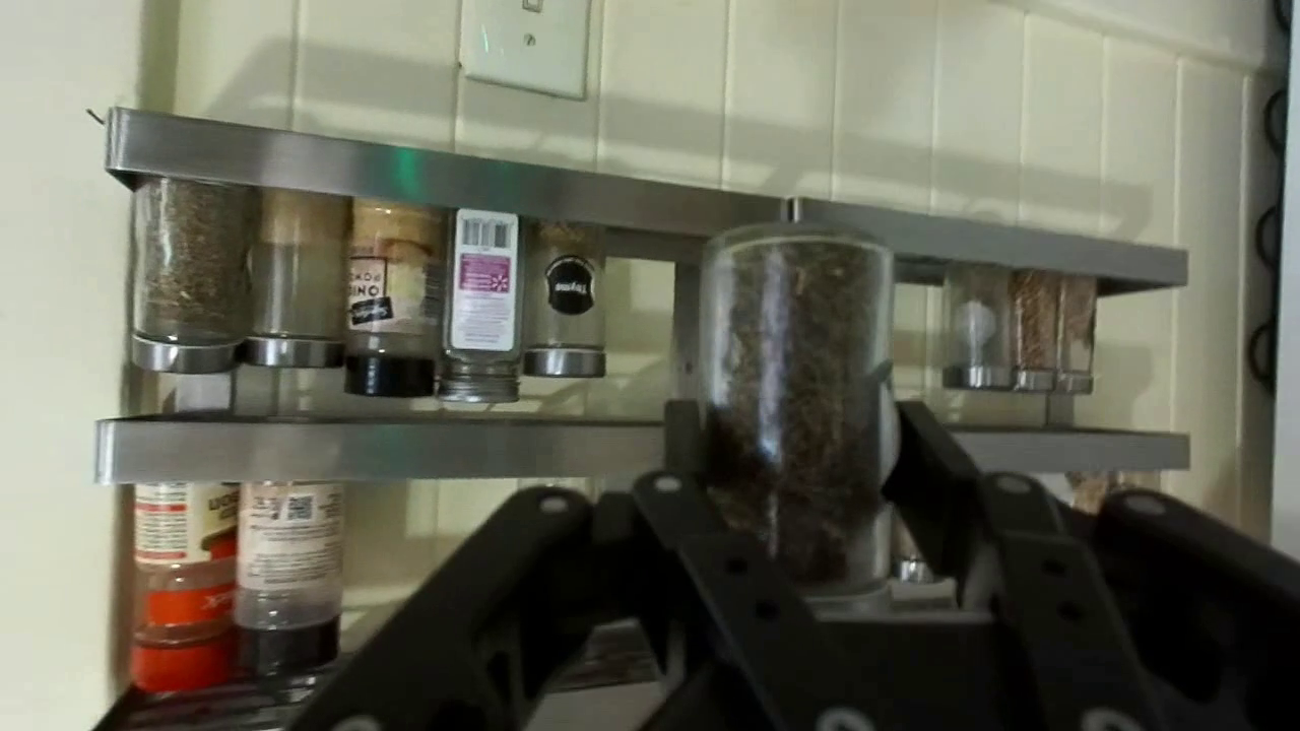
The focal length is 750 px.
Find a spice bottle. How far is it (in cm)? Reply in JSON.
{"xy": [566, 247], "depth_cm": 38.9}
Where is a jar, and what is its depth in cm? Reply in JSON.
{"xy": [796, 277], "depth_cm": 14.8}
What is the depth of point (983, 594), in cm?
10.4
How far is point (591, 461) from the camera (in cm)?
35.9
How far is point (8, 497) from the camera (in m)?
0.333
